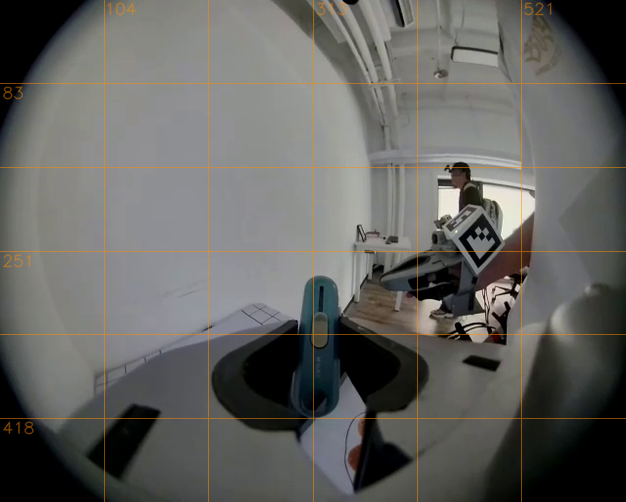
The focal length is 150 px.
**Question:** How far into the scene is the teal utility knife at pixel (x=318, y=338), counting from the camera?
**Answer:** 9 centimetres.

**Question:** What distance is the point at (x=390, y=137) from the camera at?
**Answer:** 189 centimetres.

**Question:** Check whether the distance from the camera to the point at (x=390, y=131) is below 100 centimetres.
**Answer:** Nope.

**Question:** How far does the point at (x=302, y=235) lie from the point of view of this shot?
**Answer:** 78 centimetres.

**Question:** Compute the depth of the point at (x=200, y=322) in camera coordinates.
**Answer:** 36 centimetres.

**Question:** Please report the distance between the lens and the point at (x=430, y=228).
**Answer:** 206 centimetres.

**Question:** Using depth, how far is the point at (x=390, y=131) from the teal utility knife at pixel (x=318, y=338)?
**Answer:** 292 centimetres.

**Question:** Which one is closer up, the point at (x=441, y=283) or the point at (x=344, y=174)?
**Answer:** The point at (x=441, y=283).

